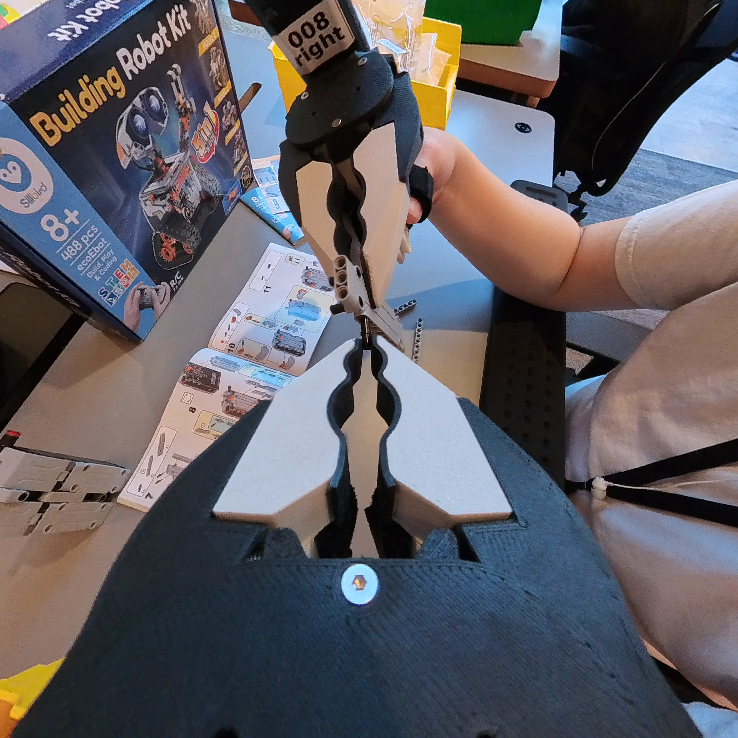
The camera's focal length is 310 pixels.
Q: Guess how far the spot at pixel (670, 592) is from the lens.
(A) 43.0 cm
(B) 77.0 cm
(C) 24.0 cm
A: (C) 24.0 cm
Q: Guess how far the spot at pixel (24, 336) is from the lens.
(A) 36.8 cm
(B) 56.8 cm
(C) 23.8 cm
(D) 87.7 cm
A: (A) 36.8 cm
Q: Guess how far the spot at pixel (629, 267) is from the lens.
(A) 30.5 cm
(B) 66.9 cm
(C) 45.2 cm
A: (A) 30.5 cm
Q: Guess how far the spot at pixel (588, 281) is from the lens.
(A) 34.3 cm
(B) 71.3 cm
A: (A) 34.3 cm
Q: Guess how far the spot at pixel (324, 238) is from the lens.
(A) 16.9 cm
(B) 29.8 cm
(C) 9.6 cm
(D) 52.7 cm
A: (A) 16.9 cm
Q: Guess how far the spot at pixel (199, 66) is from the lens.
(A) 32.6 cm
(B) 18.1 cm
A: (A) 32.6 cm
